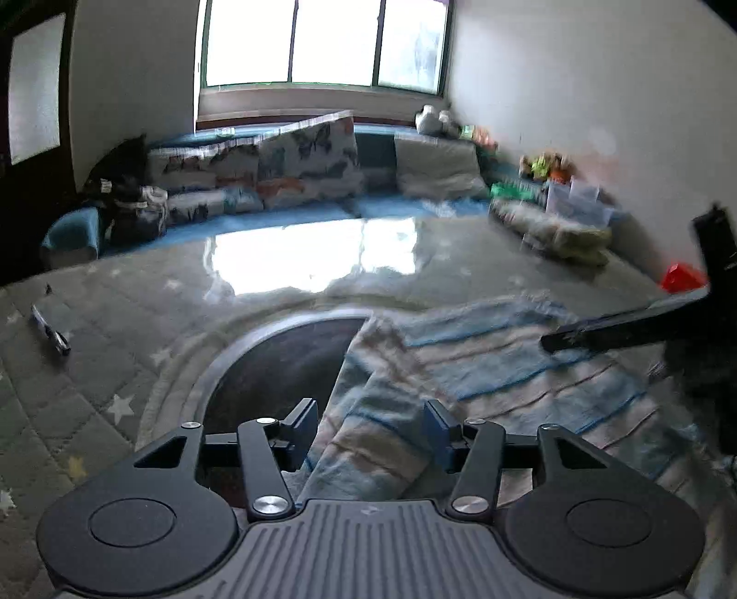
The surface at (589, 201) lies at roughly 143 cm from the camera.
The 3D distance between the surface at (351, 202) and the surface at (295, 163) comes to 36 cm.
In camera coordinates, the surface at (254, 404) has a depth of 23 cm.
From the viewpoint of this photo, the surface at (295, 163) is 158 cm away.
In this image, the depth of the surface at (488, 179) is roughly 208 cm.
